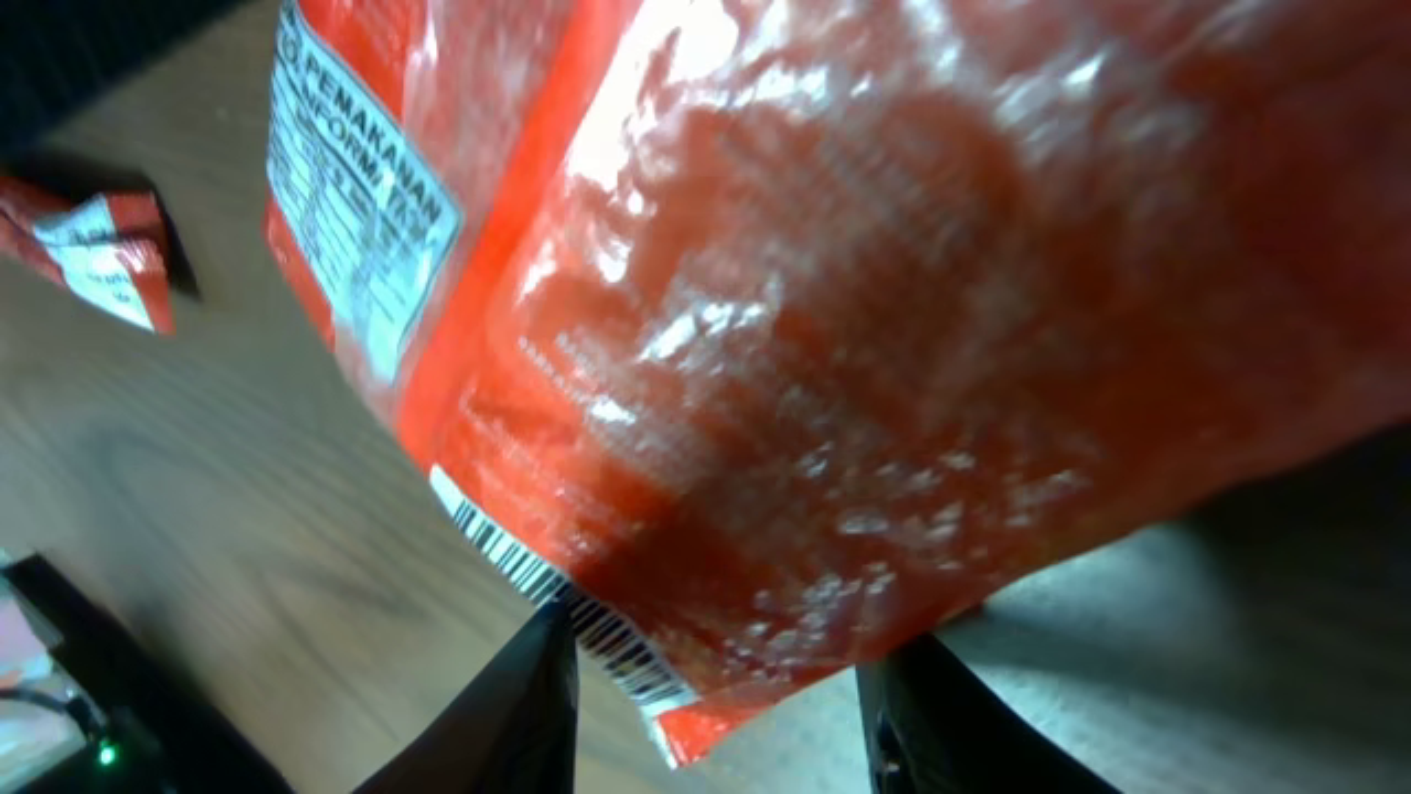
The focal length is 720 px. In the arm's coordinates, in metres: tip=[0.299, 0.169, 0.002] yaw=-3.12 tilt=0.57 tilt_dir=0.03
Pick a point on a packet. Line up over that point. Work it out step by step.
Packet: at (770, 287)
Going straight down, the gripper lands at: (697, 656)
Gap right in the image ≈ 0.016 m
Gap up in the image ≈ 0.057 m
Image right, in the arm's axes = (cos(yaw), sin(yaw)) = (cos(-3.12), sin(-3.12)) = (-1.000, -0.022)
Image up, in the arm's axes = (-sin(yaw), cos(yaw)) = (0.022, -1.000)
Move = gap right · image right + gap up · image up = 0.016 · (-1.000, -0.022) + 0.057 · (0.022, -1.000) = (-0.015, -0.057) m
Target = tip + move = (0.299, 0.169) + (-0.015, -0.057) = (0.284, 0.112) m
Length of the move = √((-0.015)² + (-0.057)²) = 0.059 m
Lined up already (within 0.02 m)? 0.059 ≥ 0.02, so no
